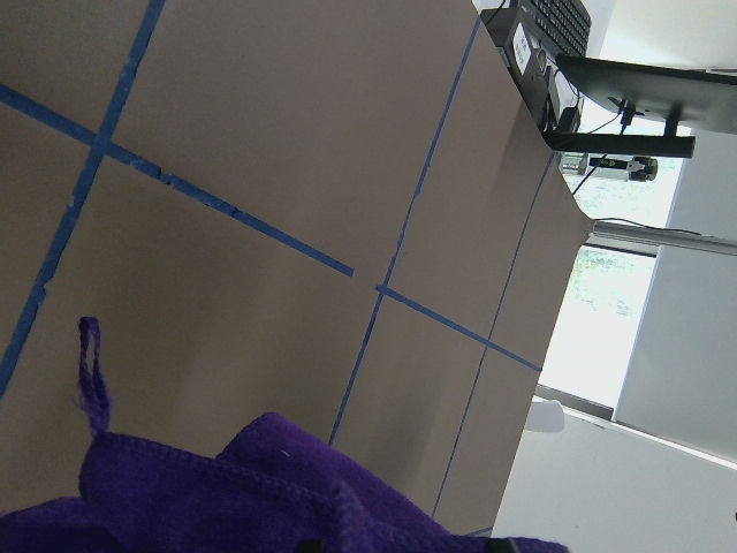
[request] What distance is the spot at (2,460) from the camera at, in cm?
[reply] 36.0
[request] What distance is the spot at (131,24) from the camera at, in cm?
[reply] 36.8
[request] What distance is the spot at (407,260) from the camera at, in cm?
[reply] 72.1
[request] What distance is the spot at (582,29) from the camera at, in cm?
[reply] 129.2
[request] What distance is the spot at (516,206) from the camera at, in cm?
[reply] 98.8
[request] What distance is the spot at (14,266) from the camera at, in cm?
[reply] 34.1
